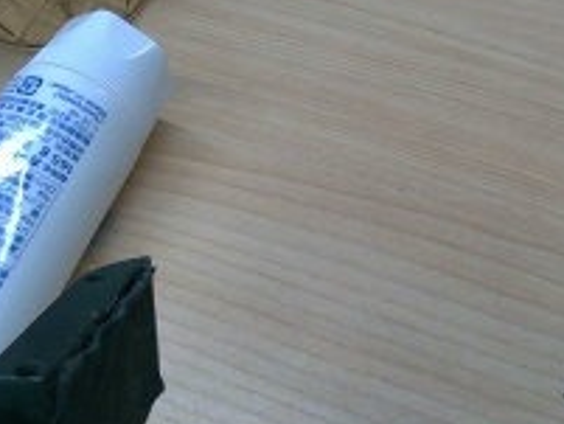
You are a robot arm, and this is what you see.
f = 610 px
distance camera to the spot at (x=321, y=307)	15.9 cm.
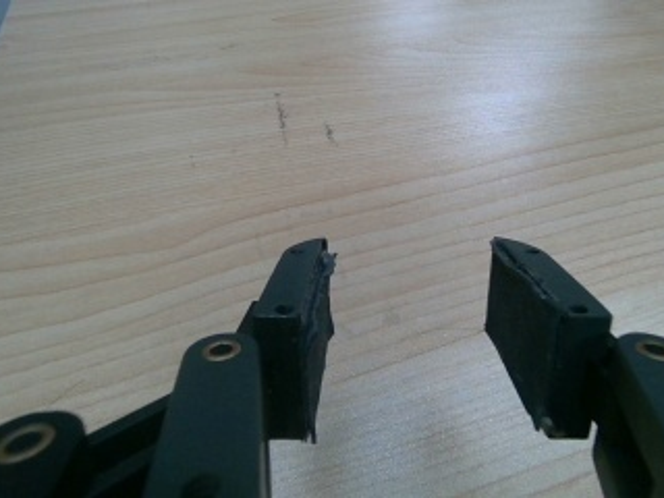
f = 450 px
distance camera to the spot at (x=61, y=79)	25.5 cm.
